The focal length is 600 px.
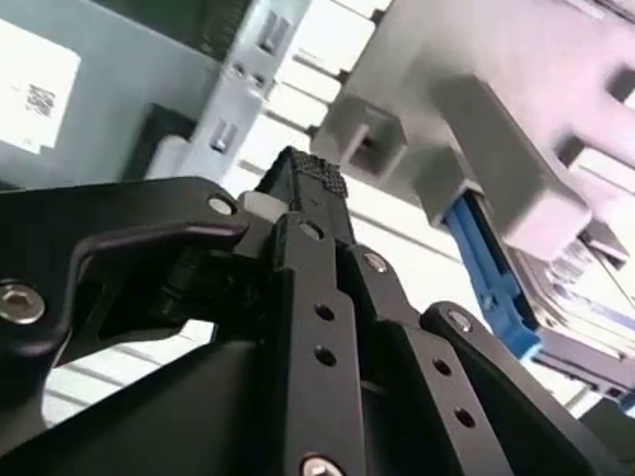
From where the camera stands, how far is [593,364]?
11.00 inches

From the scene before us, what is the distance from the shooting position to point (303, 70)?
1.172 ft

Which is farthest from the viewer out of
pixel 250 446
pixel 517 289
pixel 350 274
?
pixel 517 289

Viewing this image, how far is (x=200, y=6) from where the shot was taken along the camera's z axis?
0.231 m

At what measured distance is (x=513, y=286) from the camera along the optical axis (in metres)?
0.285

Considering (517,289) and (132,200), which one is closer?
(132,200)

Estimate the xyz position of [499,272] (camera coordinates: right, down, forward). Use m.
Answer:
(0.087, 0.017, 0.299)

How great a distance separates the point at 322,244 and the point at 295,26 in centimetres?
8.7

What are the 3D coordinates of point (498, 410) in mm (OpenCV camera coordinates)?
(31, 30, 107)

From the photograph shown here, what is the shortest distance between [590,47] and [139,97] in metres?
0.268

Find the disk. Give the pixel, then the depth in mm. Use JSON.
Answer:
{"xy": [593, 345], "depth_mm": 275}

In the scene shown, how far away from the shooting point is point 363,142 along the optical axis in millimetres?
357

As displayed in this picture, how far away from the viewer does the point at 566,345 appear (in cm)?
27.2

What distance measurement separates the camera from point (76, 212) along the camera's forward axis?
89 mm

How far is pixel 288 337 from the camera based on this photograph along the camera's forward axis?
0.084m

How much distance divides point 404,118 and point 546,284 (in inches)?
5.20

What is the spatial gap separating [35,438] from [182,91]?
0.510ft

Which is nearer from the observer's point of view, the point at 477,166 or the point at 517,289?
the point at 517,289
